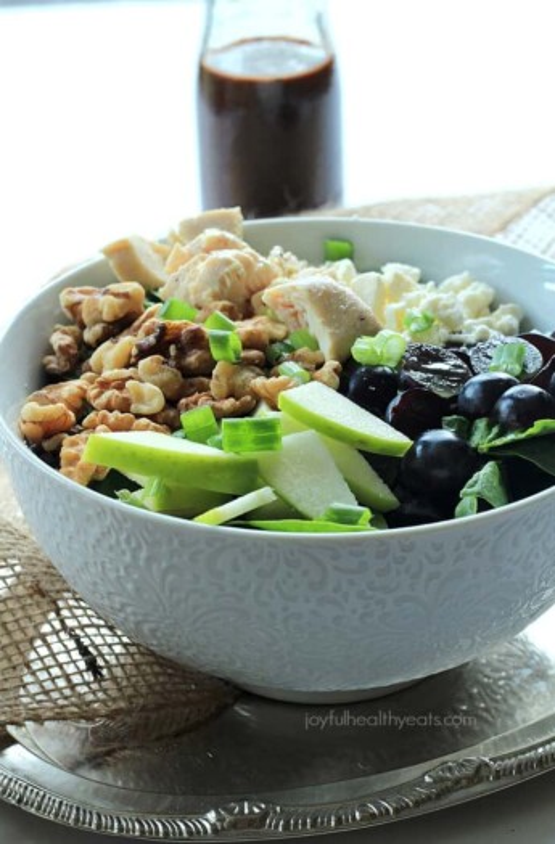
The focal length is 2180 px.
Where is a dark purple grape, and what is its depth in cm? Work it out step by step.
Pixel: (438, 463)
Edge pixels: (401, 471), (478, 455)
Size in pixels = sqrt((478 - 401)^2 + (471 - 455)^2) = 79 px
True size ≈ 2.3 cm
Depth = focal length * true size / size in pixels = 2180 * 2.3 / 79 = 63.5 cm
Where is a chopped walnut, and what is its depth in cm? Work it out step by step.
Pixel: (119, 422)
Edge pixels: (84, 420), (168, 428)
Size in pixels = sqrt((168 - 84)^2 + (428 - 420)^2) = 84 px
True size ≈ 2.6 cm
Depth = focal length * true size / size in pixels = 2180 * 2.6 / 84 = 67.5 cm
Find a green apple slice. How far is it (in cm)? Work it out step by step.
Pixel: (172, 460)
Edge pixels: (87, 444), (256, 476)
Size in pixels = sqrt((256 - 87)^2 + (476 - 444)^2) = 172 px
True size ≈ 4.9 cm
Depth = focal length * true size / size in pixels = 2180 * 4.9 / 172 = 62.1 cm
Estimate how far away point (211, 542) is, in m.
0.595
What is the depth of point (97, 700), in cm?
66.2
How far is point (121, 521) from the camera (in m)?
0.607
